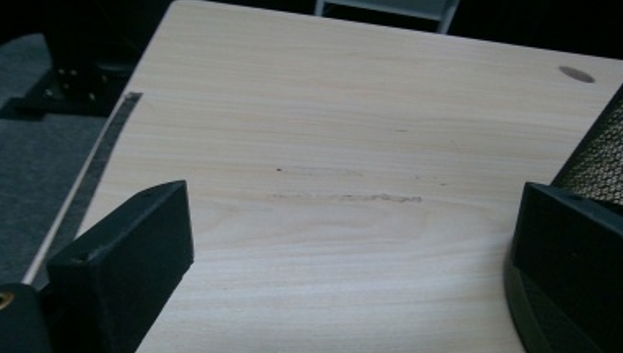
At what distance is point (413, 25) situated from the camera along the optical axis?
2.204 meters

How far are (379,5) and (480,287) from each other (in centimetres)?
197.2

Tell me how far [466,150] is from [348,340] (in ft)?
0.660

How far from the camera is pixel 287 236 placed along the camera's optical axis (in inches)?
8.20

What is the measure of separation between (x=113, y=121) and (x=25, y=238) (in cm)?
92.3

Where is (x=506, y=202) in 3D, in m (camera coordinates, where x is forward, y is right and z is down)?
(0.258, 0.145, 0.019)

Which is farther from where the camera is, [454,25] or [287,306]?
[454,25]

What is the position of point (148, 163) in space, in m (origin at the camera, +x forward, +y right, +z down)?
(0.235, -0.107, -0.009)

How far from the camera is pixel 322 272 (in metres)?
0.194

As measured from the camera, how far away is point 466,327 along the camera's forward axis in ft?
0.596

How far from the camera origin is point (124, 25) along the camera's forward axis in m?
1.343

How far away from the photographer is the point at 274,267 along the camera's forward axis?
0.631 feet

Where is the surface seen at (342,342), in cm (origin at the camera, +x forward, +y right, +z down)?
(16.8, 1.5, 7.9)

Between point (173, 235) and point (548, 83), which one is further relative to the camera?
point (548, 83)

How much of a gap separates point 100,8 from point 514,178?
57.77 inches

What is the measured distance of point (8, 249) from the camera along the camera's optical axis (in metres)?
0.901

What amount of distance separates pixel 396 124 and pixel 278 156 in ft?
0.385

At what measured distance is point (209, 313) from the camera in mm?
169

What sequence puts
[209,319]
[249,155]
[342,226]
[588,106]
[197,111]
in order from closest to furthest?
[209,319] → [342,226] → [249,155] → [197,111] → [588,106]

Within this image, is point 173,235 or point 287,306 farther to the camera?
point 287,306

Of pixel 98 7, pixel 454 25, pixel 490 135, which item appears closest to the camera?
pixel 490 135

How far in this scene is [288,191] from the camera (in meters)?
0.235

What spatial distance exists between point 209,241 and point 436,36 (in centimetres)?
45.9
